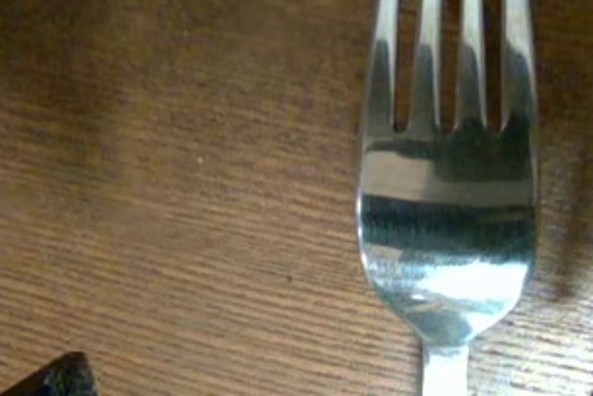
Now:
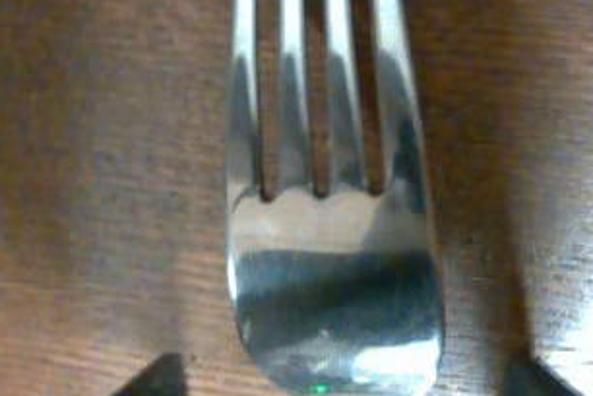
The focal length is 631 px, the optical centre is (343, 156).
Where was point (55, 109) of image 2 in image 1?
[202, 46]
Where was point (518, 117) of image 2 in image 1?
out of view
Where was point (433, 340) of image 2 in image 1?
[525, 262]
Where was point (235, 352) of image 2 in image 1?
[329, 277]
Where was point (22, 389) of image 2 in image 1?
[129, 295]
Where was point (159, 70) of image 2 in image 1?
[301, 20]
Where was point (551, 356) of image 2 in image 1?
out of view
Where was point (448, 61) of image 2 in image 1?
[553, 34]
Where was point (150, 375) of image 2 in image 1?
on the gripper
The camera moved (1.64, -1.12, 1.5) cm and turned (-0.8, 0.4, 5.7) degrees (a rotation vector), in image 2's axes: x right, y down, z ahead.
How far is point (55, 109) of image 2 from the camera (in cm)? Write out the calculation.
Same point in image 1: (202, 46)
Lens distortion: small
With the camera's turn undone = (202, 46) rotated by (0.8, -0.4, -5.7) degrees = (186, 52)
Parallax in x = 186 - 55 = 131 px
Pixels from centre = 186 - 343 = -157 px
Depth = (focal length * move right - pixels from centre * move ahead) / parallax = (631 * 1.64 - (-157) * 1.5) / 131 = (1034.84 - (-235.5)) / 131 = 1270.34 / 131 = 9.7 cm
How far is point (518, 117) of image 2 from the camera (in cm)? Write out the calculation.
Same point in image 1: out of view, so can't triangulate
Estimated depth: about 8.5 cm
